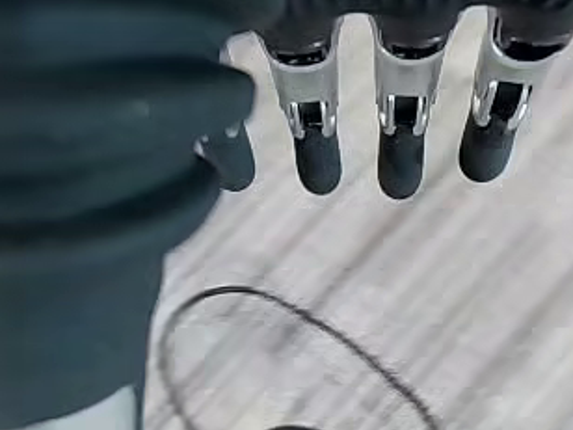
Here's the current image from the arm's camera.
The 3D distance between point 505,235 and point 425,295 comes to 108mm.
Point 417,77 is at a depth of 165mm.
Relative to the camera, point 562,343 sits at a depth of 570mm.
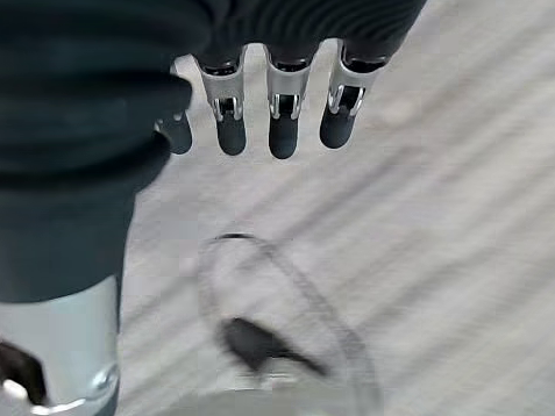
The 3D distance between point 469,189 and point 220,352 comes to 489mm.
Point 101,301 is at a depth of 66mm.
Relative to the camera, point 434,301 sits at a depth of 593mm.
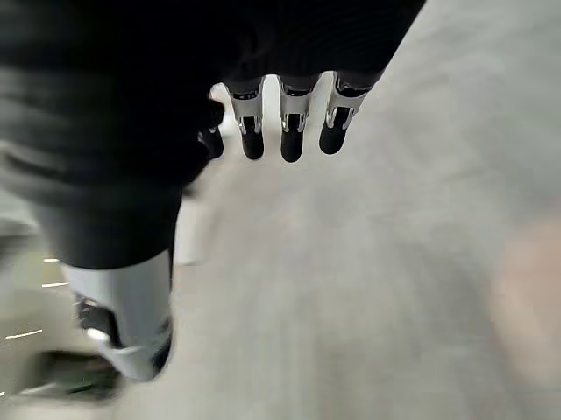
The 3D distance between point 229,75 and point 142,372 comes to 84mm.
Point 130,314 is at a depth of 67mm.
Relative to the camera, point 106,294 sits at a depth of 62mm.
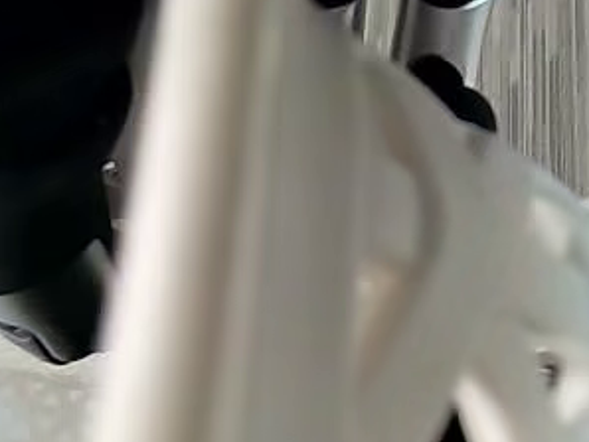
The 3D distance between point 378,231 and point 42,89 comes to 39mm.
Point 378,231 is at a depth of 74mm.
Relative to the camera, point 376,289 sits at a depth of 72mm.
